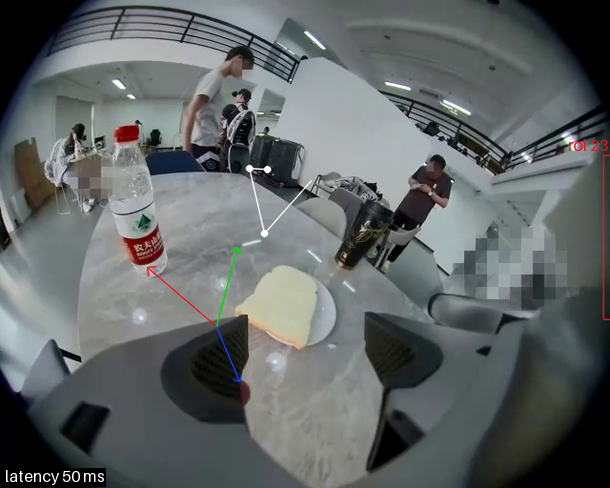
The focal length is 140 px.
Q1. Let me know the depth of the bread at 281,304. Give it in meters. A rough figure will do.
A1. Roughly 0.2 metres from the viewpoint.

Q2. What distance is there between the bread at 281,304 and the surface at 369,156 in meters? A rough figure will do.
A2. I get 3.0 metres.

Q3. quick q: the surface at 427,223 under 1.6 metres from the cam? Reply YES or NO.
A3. NO

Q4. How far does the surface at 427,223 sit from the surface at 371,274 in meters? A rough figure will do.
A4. My estimate is 4.5 metres.

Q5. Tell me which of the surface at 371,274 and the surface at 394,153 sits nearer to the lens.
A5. The nearer one is the surface at 371,274.

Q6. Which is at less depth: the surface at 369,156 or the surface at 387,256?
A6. It looks like the surface at 387,256 is nearer.

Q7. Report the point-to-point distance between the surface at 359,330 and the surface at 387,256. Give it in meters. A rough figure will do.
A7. approx 2.0 metres

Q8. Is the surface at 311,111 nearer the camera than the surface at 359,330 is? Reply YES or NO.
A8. NO

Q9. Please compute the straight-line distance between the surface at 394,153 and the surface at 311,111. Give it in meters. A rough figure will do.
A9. Close to 2.1 metres.

